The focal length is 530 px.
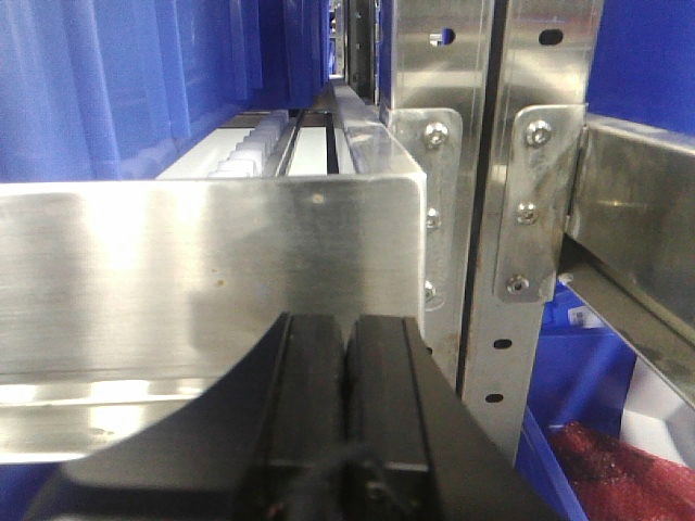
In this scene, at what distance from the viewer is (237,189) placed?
6.00 inches

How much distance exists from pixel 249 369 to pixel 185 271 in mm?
76

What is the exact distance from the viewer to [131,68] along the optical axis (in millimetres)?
248

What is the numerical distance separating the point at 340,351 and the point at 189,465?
0.143 ft

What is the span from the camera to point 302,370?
0.295 ft

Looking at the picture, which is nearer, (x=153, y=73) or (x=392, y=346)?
(x=392, y=346)

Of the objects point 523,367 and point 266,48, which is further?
point 266,48

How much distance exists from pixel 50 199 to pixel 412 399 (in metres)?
0.13

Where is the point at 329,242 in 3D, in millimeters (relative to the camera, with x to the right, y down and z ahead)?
(-2, 2, 151)

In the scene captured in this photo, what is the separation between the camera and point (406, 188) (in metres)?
0.16

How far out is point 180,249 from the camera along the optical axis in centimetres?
15.8

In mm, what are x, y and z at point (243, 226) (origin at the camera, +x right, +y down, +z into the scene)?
(-26, -3, 154)

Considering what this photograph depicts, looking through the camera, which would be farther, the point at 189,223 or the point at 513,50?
the point at 513,50

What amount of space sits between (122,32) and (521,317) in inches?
10.96

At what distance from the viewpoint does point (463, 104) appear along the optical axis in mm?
273

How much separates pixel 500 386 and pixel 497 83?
0.21 metres

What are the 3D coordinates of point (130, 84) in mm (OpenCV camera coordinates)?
(-93, -69, 245)

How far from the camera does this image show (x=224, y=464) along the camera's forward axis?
0.198ft

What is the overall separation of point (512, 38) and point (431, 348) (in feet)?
0.76

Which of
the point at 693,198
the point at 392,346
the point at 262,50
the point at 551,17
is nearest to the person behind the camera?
the point at 392,346

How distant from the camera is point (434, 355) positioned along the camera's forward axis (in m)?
0.40

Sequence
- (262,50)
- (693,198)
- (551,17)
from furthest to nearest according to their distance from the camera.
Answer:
1. (262,50)
2. (551,17)
3. (693,198)

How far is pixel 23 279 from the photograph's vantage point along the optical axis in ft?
0.58
